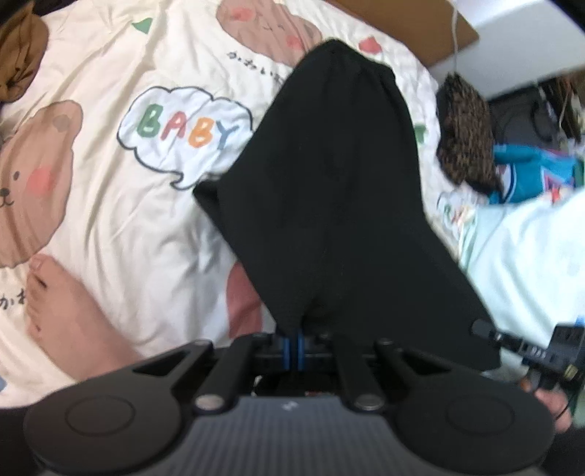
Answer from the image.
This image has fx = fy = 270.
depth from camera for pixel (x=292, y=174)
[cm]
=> 31.0 cm
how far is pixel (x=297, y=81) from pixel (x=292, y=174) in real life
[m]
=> 0.154 m
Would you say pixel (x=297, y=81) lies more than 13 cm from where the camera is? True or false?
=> true
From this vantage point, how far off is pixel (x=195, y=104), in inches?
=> 11.6 in
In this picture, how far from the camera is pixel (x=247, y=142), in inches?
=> 12.0 in
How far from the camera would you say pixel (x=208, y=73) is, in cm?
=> 30.2 cm
